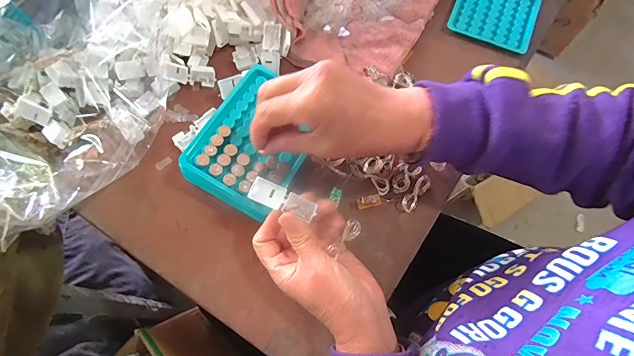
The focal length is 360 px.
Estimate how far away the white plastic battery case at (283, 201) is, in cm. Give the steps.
Edges: (250, 186), (315, 215)
True span ~ 5.8 cm
Span in pixels = sqrt((315 - 250)**2 + (215 - 186)**2) = 71 px
Distance = focal length * true span / span in pixels = 360 * 5.8 / 71 = 29.4 cm
